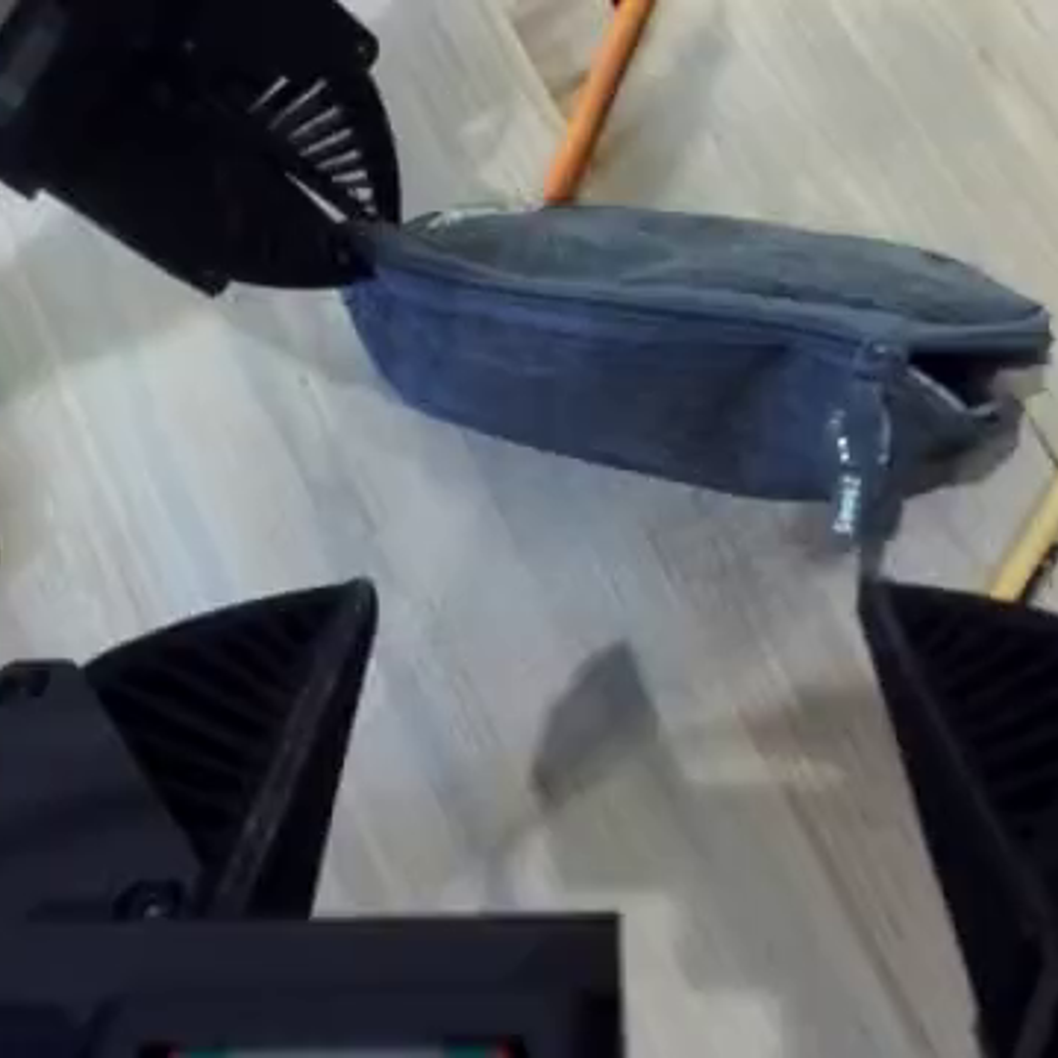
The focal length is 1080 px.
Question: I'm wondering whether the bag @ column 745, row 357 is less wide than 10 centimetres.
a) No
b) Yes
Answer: b)

